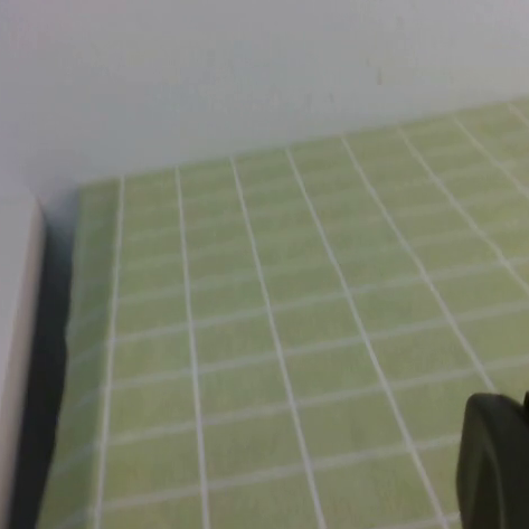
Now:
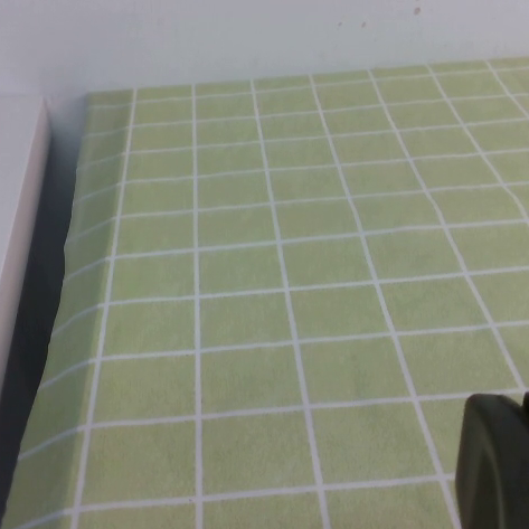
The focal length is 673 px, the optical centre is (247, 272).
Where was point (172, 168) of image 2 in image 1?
[163, 248]
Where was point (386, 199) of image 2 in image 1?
[368, 256]
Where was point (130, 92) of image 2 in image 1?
[118, 181]
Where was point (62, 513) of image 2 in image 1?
out of view
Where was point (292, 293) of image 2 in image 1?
[285, 356]
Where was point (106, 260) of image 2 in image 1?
[106, 343]
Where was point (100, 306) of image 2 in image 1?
[102, 389]
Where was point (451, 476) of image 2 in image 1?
[452, 517]
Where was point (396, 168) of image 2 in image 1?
[375, 225]
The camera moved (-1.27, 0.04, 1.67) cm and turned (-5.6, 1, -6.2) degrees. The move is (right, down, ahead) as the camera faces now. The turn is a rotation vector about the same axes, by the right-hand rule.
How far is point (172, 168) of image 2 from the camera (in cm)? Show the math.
In image 1: (163, 248)
Lens distortion: small
Corrected for the turn = (163, 248) rotated by (5.6, -1, 6.2) degrees = (157, 172)
Shift in x = 157 - 172 = -15 px
Pixels from centre = 157 - 247 = -90 px
Depth = (focal length * move right - pixels from centre * move ahead) / shift = (673 * (-1.27) - (-90) * 1.67) / (-15) = (-854.71 - (-150.3)) / (-15) = -704.41 / (-15) = 47.0 cm
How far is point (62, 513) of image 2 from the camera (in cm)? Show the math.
In image 1: out of view, so can't triangulate
Depth by eye: about 27.8 cm
